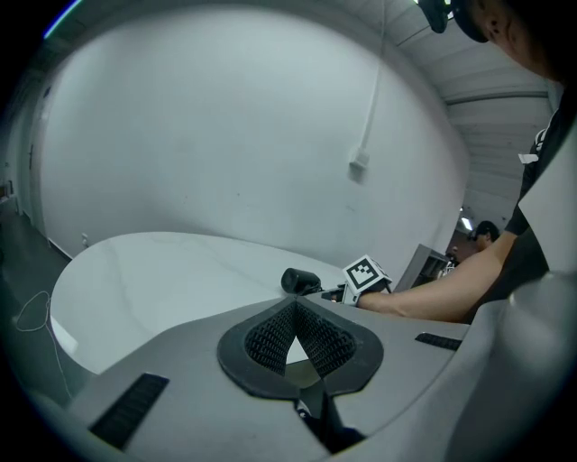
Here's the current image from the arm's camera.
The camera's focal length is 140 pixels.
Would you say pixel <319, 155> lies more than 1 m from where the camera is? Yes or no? no
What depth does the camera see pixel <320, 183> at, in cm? about 65.9 cm
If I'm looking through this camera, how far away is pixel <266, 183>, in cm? about 61.1 cm
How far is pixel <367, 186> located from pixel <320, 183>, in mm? about 303 mm
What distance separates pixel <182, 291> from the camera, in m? about 0.286 m
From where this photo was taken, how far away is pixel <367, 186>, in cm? about 71.3 cm
